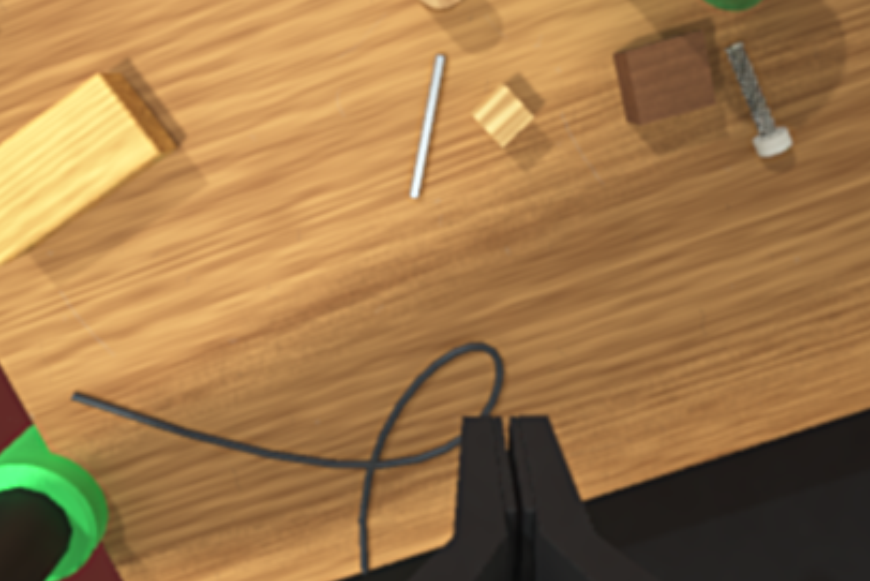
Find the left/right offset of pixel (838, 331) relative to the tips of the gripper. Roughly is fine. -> Right: 0.25 meters
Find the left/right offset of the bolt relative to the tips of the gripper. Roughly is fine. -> Right: 0.17 meters
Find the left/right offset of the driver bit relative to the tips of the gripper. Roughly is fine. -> Left: 0.02 meters
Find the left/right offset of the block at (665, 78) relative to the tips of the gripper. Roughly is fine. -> Right: 0.11 meters
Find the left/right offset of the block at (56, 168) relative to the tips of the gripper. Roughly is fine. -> Left: 0.22 meters
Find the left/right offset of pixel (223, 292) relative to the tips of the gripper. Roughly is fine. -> Left: 0.15 meters
